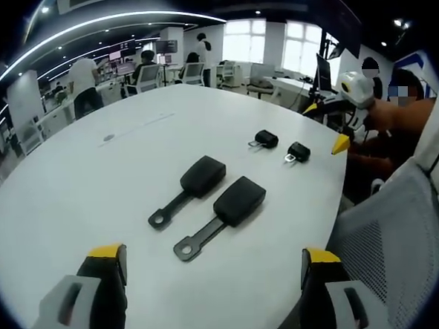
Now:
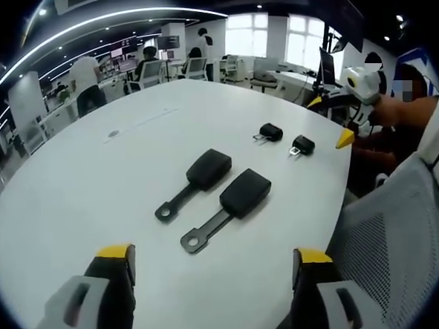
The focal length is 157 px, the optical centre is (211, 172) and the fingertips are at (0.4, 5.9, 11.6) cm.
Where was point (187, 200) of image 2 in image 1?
[181, 207]
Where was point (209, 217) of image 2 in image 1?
[202, 225]
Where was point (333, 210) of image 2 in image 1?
[328, 218]
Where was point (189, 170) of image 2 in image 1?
[183, 177]
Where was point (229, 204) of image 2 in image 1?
[222, 212]
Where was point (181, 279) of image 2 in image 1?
[174, 286]
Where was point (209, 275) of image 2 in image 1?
[202, 283]
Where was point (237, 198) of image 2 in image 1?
[231, 206]
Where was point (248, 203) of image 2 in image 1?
[242, 211]
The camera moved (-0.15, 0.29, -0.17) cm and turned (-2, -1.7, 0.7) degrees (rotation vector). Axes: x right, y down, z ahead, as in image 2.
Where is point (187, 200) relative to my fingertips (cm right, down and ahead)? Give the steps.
Same point in image 1: (181, 207)
Lens distortion: small
Without the rotation = (181, 207) rotated by (2, 1.7, -0.7) degrees = (186, 201)
Parallax in x = 186 - 187 = -1 px, too small to triangulate
Estimated depth ~ 23.5 cm
Right of the camera = (x - centre x) * depth / focal length = (187 - 211) * 23.5 / 157 = -3.6 cm
Down from the camera = (y - centre y) * depth / focal length = (200 - 172) * 23.5 / 157 = 4.2 cm
Offset = (right, down, depth) - fingertips = (-3.6, 4.2, 23.5) - (0.4, 5.9, 11.6) = (-4.0, -1.7, 11.9) cm
Between the fingers? no
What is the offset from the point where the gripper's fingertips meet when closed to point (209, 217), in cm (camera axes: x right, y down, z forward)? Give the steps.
Same point in image 1: (202, 225)
Lens distortion: small
Without the rotation = (202, 225) rotated by (2, 1.7, -0.7) degrees = (207, 219)
Parallax in x = 207 - 209 = -2 px, too small to triangulate
Estimated depth ~ 21.3 cm
Right of the camera ~ -0.3 cm
Down from the camera ~ 6.3 cm
Offset = (right, down, depth) - fingertips = (-0.3, 6.3, 21.3) - (0.4, 5.9, 11.6) = (-0.7, 0.4, 9.7) cm
Between the fingers? no
